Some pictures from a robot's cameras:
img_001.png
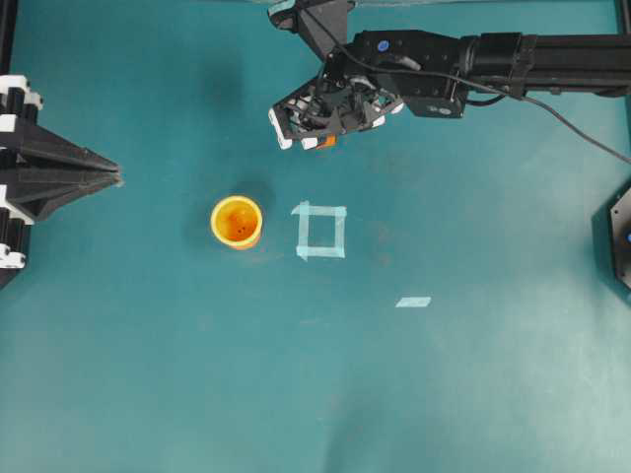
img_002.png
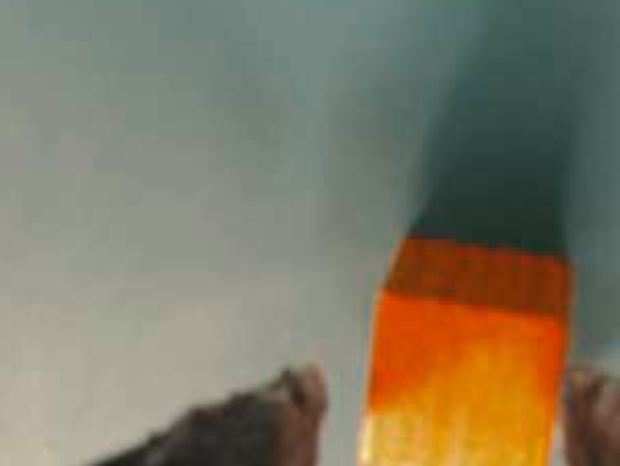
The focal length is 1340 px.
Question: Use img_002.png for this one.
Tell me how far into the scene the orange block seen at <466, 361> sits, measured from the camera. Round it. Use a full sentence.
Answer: Relative to the camera, the orange block seen at <466, 361> sits at a depth of 0.14 meters.

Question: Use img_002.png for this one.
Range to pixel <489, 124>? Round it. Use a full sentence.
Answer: The distance from the camera to pixel <489, 124> is 0.16 meters.

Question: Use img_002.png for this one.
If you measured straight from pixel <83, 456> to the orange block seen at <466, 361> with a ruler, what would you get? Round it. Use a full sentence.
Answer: As the crow flies, pixel <83, 456> to the orange block seen at <466, 361> is 0.07 meters.

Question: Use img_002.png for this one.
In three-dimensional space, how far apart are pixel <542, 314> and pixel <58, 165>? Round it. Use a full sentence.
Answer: In the real scene, pixel <542, 314> and pixel <58, 165> are separated by 0.07 meters, point to point.

